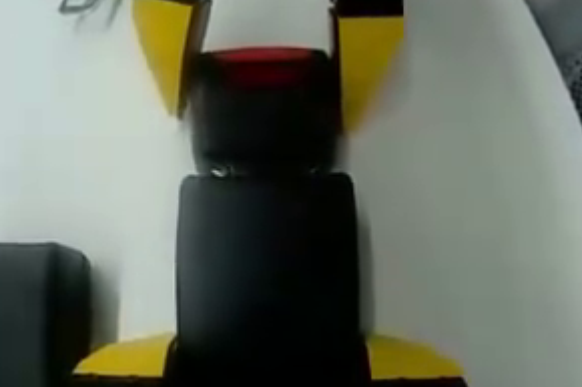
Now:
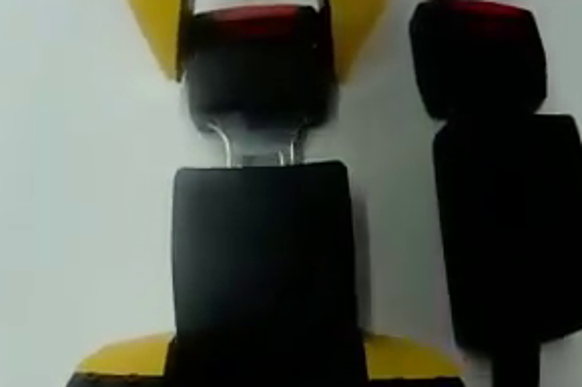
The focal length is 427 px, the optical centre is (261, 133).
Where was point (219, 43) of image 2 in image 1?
moved
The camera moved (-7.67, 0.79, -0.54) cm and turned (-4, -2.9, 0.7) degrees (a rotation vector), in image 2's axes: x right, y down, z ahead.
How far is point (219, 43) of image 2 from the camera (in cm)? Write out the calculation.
Same point in image 1: it moved, so can't triangulate
Estimated depth ≈ 14.7 cm
